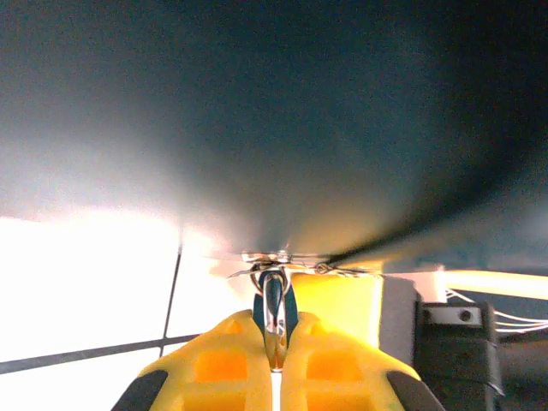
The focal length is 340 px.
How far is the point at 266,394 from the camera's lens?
0.185ft

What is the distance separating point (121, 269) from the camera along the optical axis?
135mm

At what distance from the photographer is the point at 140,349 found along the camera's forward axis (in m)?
0.146

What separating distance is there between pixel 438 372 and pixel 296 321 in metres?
0.114

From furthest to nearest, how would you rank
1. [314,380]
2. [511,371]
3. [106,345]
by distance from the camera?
[511,371] → [106,345] → [314,380]

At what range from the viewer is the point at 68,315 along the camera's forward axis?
115mm

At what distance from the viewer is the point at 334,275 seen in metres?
0.138

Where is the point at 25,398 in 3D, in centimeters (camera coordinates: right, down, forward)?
(-7.6, 5.9, 10.3)

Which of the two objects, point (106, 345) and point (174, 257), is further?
point (174, 257)

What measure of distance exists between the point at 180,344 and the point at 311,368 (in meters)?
0.119

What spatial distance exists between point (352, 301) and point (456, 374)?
0.227 ft

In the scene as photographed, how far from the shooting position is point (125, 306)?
0.450 feet

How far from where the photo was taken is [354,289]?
0.137 meters

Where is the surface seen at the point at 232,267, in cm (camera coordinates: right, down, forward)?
(-2.5, 3.8, 21.4)

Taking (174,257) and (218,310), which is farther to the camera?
(218,310)

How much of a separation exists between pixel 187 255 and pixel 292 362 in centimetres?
11.7

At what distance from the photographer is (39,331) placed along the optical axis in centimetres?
10.6
